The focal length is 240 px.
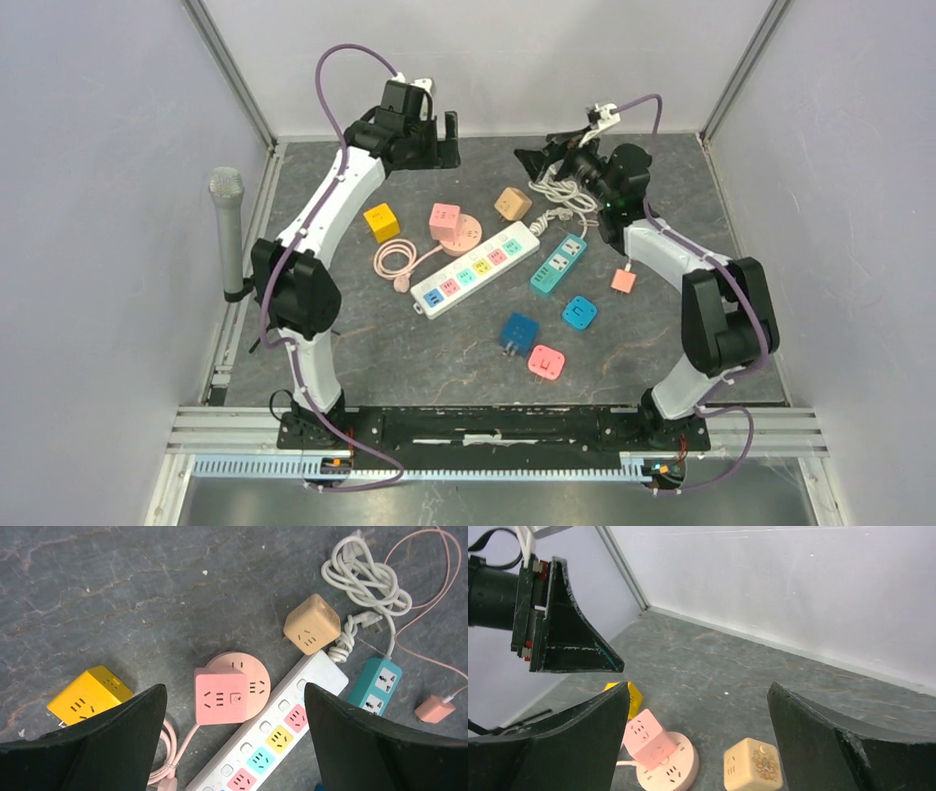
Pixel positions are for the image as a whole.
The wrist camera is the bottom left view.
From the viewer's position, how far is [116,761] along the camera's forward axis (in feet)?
0.283

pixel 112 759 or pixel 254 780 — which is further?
pixel 254 780

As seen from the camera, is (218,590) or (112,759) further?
(218,590)

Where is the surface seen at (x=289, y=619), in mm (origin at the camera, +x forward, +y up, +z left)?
(345, 58, -76)

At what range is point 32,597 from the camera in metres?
0.300

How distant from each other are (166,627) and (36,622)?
0.529 feet

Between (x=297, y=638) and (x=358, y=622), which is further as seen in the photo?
(x=358, y=622)

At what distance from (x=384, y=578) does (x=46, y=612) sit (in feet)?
1.597

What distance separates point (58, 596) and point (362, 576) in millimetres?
447

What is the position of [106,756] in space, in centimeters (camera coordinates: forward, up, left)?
(8.0, -3.3, 4.4)

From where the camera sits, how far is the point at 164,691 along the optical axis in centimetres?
14.3

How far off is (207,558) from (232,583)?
0.161ft

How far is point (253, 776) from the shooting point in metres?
0.353

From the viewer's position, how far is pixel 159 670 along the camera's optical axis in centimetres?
34.1

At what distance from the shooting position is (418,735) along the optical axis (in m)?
0.072

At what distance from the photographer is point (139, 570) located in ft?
1.065

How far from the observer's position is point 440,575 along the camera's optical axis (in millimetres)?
437
